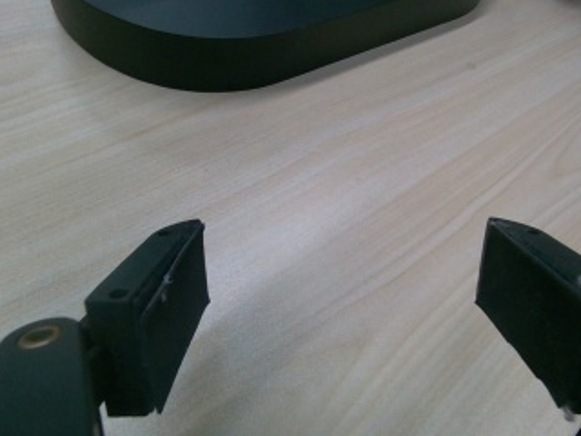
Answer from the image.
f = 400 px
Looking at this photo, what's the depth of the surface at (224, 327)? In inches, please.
Roughly 5.3 in from the viewpoint.

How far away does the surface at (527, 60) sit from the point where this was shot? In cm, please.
Maybe 24.2 cm.

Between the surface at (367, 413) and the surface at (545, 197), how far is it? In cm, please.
It comes to 13.9 cm.

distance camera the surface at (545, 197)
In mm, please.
That's 188 mm.

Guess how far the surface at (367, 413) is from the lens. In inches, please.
About 5.0 in from the camera.

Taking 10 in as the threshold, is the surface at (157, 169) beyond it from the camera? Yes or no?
no

